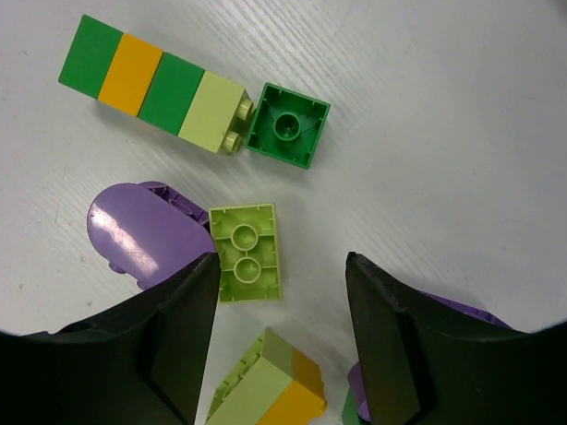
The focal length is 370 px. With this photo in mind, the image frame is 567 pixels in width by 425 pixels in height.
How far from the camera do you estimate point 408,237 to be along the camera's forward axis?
19.4 centimetres

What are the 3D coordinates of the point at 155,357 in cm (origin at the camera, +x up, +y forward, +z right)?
(-3.2, 7.9, -2.8)

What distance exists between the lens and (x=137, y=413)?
0.071 meters

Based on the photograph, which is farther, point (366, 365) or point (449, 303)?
point (449, 303)

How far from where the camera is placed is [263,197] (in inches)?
7.58

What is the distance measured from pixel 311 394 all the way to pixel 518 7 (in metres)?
0.215

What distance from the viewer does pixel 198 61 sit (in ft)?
0.606

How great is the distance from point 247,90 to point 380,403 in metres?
0.151

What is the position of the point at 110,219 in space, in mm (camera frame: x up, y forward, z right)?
(-3, 161, -77)

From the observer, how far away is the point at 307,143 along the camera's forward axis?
0.579ft

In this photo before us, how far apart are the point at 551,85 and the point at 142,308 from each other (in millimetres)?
215

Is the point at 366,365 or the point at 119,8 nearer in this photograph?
the point at 366,365

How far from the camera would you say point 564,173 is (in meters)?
0.189

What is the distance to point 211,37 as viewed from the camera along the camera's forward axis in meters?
0.183

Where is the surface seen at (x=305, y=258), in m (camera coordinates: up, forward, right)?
(-0.025, 0.196, 0.012)

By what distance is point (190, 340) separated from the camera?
0.106 meters

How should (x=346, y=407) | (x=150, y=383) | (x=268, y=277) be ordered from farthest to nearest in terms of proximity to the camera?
(x=346, y=407) > (x=268, y=277) > (x=150, y=383)

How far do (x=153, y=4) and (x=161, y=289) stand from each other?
15.3cm

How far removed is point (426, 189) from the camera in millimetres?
191

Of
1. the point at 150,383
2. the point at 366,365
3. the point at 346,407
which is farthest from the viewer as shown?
the point at 346,407

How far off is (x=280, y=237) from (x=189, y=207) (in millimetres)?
50

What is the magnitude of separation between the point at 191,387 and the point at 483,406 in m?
0.083

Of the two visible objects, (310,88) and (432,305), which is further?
(310,88)
